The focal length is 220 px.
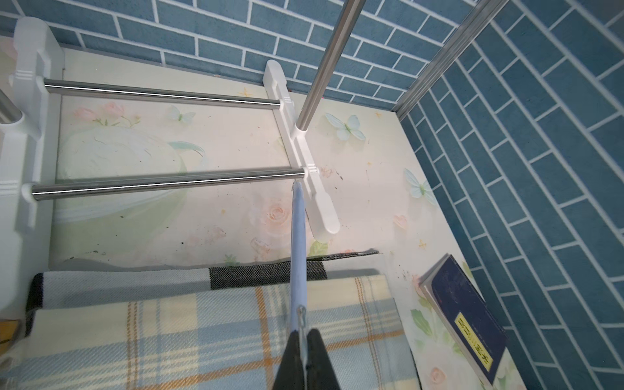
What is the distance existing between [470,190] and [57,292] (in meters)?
0.75

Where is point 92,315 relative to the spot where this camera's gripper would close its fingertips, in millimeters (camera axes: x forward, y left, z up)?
(119, 209, -47)

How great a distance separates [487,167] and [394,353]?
0.45m

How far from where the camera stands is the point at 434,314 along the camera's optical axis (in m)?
0.42

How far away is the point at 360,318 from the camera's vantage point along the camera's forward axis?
322 millimetres

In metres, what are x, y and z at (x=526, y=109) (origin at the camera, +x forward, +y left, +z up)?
(0.444, -0.450, 0.190)

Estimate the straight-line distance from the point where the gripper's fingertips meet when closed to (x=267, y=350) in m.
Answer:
0.20

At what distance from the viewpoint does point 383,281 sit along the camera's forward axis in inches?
14.17

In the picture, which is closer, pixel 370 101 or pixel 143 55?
pixel 143 55

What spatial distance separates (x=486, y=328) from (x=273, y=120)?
59.2 centimetres

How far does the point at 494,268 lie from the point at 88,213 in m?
0.76

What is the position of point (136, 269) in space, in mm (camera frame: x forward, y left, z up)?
(273, 210, -71)

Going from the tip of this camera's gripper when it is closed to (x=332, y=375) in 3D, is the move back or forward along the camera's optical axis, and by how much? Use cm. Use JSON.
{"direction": "back", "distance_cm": 2.9}

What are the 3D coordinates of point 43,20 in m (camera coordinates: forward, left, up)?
(0.339, 0.403, 0.274)

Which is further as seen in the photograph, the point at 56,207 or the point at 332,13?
the point at 332,13

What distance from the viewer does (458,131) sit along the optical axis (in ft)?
1.84

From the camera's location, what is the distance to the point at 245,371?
247mm

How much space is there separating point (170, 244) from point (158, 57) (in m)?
0.36

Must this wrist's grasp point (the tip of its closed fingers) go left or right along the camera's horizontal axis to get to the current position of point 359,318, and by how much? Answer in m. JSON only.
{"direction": "right", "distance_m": 0.081}

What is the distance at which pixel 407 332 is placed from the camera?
0.38 meters

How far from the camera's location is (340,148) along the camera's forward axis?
512mm

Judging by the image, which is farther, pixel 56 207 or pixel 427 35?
pixel 427 35

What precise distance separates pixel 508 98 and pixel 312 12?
1.470 feet

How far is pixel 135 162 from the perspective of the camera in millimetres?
325

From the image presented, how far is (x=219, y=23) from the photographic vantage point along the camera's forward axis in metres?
0.41

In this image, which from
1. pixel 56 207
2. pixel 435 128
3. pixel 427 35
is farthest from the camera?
pixel 435 128

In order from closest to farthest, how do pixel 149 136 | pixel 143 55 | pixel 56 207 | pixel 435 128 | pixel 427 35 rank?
pixel 56 207 → pixel 149 136 → pixel 143 55 → pixel 427 35 → pixel 435 128
